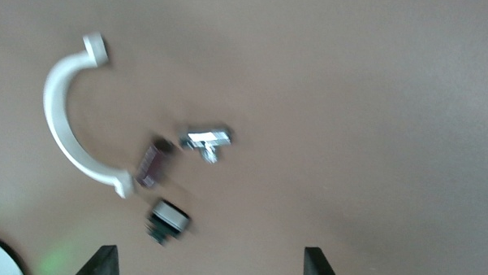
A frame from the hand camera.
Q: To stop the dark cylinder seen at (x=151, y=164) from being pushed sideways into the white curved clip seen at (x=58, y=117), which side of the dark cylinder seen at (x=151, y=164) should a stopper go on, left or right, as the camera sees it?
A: left
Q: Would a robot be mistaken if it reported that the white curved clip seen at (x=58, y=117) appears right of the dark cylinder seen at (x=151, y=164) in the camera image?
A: yes
